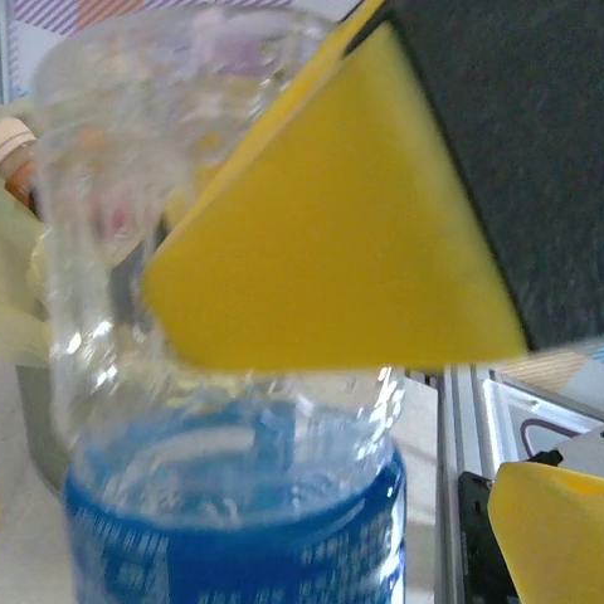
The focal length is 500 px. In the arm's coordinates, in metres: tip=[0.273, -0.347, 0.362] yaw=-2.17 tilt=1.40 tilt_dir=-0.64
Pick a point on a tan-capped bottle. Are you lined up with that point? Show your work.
Tan-capped bottle: at (6, 141)
Spot straight below the gripper: below the image
Error right in the image ~ -0.124 m
Error up in the image ~ 0.218 m
Image right, in the arm's axes = (cos(yaw), sin(yaw)) = (cos(-2.17), sin(-2.17)) = (-0.564, -0.826)
Image up, in the arm's axes = (-sin(yaw), cos(yaw)) = (0.826, -0.564)
Move = error right * image right + error up * image up = -0.124 * (-0.564, -0.826) + 0.218 * (0.826, -0.564) = (0.250, -0.021) m
Goal = tip + move = (0.273, -0.347) + (0.250, -0.021) = (0.523, -0.368) m
Distance to move = sqrt(0.250**2 + (-0.021)**2) = 0.251 m
Lined up (within 0.02 m)? 0.251 >= 0.02, so no
